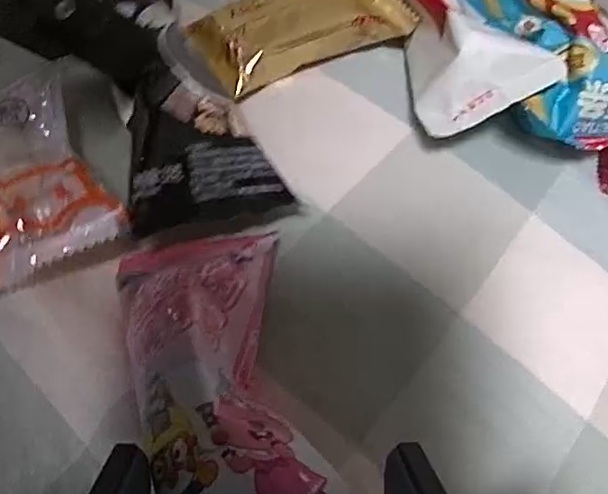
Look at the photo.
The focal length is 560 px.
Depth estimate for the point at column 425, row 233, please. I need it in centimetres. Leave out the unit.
17.8
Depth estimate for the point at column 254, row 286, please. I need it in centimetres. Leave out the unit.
14.2
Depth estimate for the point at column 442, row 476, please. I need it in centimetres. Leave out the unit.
13.8
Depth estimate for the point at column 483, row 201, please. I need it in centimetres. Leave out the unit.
18.8
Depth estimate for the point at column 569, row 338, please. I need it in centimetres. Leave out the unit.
16.3
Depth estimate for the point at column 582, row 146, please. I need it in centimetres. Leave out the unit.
18.2
